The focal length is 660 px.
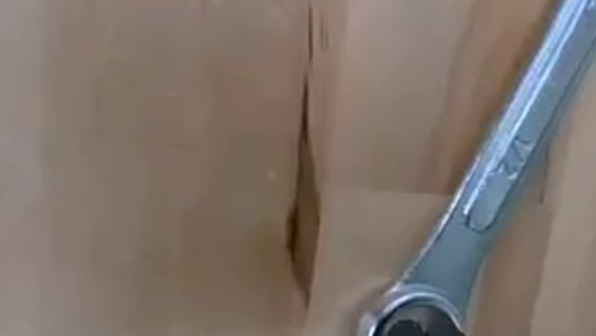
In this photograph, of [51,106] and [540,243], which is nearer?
[51,106]

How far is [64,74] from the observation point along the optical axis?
0.337 ft

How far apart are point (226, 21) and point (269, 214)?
31 mm

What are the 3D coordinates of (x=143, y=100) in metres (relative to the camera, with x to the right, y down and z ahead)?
(-0.023, -0.010, 0.105)

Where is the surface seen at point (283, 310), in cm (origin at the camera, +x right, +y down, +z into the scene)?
(-0.2, 2.5, 11.6)

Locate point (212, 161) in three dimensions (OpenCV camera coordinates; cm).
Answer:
(-1.3, -0.1, 10.9)

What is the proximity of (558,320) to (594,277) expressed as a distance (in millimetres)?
12

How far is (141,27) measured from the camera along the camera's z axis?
10.3 cm

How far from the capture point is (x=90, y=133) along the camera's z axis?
10.5cm

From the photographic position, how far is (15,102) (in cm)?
10.2

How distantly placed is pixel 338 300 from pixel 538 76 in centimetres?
5.3

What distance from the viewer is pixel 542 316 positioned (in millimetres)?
128

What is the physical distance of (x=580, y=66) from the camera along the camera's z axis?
0.113 m

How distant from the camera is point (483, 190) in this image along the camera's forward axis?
0.116 metres

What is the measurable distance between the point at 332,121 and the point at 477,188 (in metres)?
0.029

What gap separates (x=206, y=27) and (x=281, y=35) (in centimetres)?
1.1

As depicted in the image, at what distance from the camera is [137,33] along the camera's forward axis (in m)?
0.103

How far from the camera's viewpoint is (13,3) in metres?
0.100
